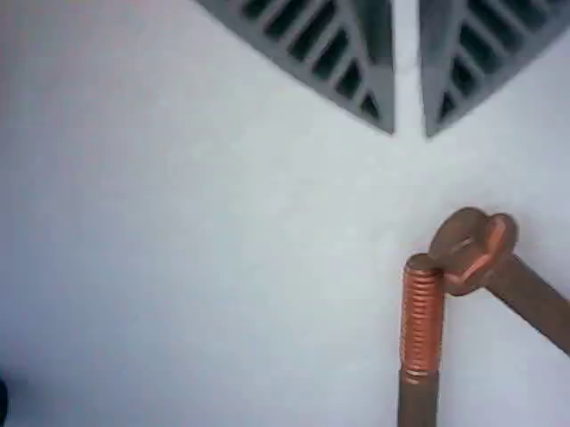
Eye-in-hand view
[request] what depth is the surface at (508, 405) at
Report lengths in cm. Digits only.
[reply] 16.8
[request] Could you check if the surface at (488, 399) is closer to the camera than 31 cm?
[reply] Yes.
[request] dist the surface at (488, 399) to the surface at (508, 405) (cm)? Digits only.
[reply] 0.8
